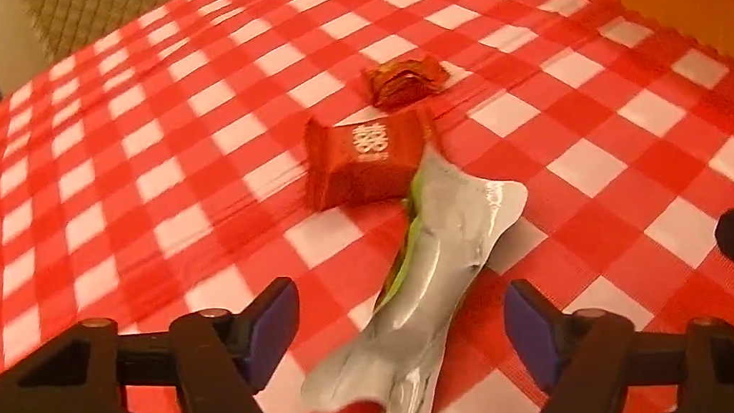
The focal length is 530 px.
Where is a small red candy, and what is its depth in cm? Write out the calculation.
Position in the image: (405, 82)
Endpoints: (370, 94), (445, 67)
Apparent size = √((445 − 370)² + (94 − 67)²) = 80 px
Real size ≈ 4.5 cm
Depth = focal length × real size ÷ apparent size = 530 × 4.5 ÷ 80 = 29.8 cm
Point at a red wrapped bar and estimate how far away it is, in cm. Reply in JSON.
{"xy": [366, 164], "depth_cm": 23.1}
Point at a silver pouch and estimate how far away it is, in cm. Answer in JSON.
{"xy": [437, 279], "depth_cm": 17.9}
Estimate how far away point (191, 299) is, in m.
0.22
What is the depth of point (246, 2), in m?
0.46
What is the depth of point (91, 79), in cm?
42.2
